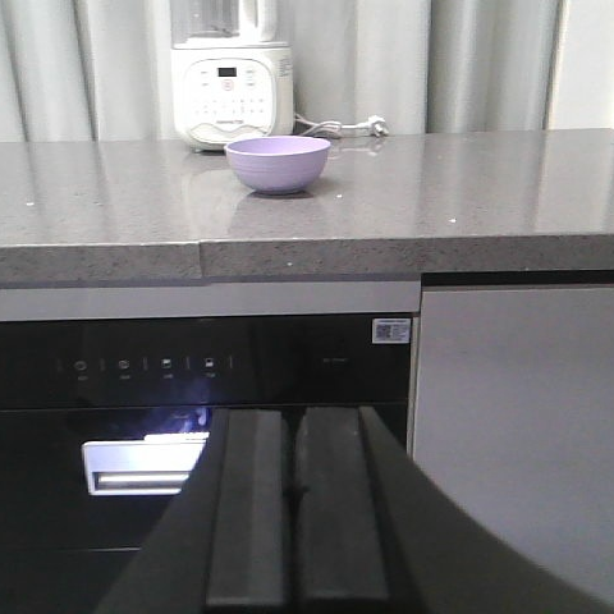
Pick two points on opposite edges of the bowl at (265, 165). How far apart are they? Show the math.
Actual size ≈ 11.7 cm
Opposite edges: (229, 165), (324, 165)
Size in the image = 324 - 229 = 95 px
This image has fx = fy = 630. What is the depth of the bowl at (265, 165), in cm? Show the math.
Depth = focal length * actual size / size in the image = 630 * 11.7 / 95 = 77.6 cm
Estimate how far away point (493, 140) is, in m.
1.131
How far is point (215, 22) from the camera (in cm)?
107.7
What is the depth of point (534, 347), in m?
0.675
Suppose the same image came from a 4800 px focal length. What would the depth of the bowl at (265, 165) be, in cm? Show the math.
Depth = focal length * actual size / size in the image = 4800 * 11.7 / 95 = 591.2 cm
